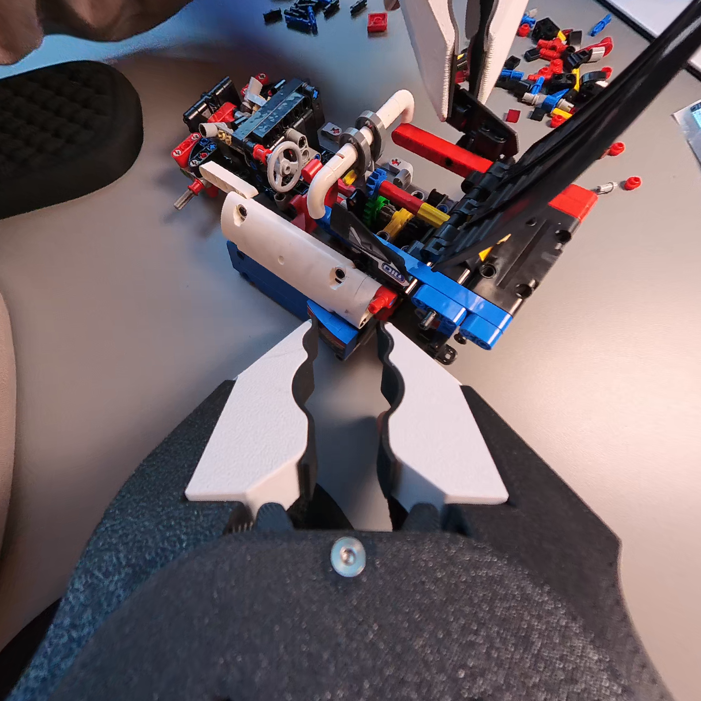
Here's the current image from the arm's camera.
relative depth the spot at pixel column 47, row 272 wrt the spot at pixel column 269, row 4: -0.063 m
